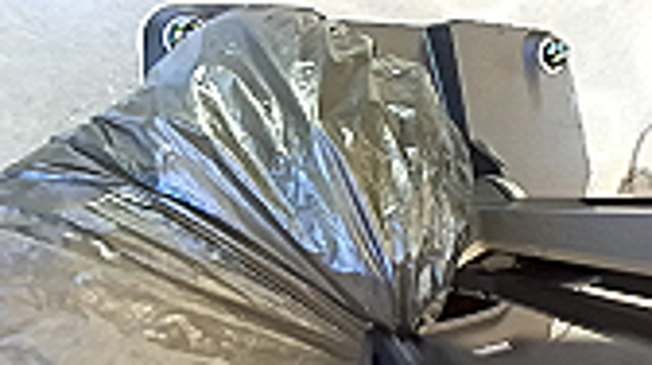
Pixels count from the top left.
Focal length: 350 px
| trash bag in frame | Yes. |
